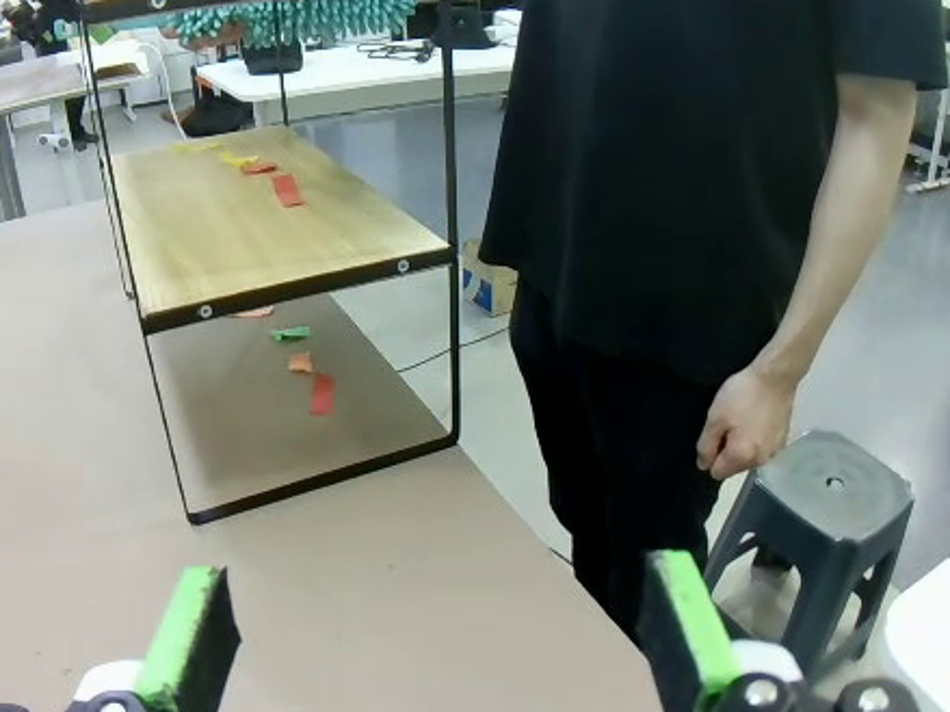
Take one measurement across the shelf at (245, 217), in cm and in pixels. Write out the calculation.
Actual size ≈ 20.1 cm
Opposite edges: (127, 245), (376, 188)
Apparent size = √((376 - 127)² + (245 - 188)²) = 255 px
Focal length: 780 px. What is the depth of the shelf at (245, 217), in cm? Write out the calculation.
Distance = focal length × actual size / apparent size = 780 × 20.1 / 255 = 61.5 cm
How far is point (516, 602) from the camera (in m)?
0.447
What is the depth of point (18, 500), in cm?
54.2
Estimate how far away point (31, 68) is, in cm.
251.8
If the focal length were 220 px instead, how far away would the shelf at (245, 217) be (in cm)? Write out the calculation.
Distance = focal length × actual size / apparent size = 220 × 20.1 / 255 = 17.3 cm
